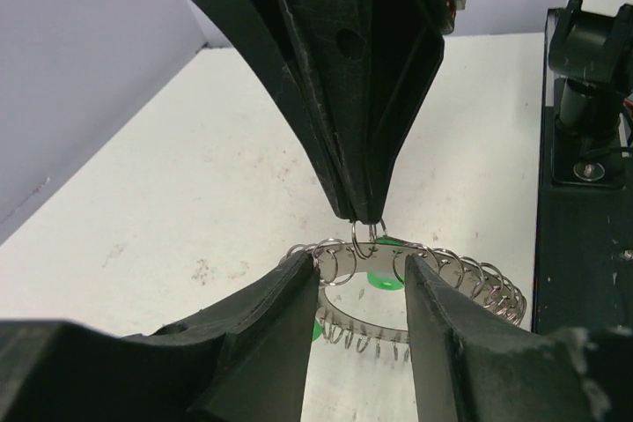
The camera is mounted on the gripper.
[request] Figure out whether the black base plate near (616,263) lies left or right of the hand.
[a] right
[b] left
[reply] a
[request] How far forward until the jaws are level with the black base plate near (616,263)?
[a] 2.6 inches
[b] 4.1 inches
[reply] b
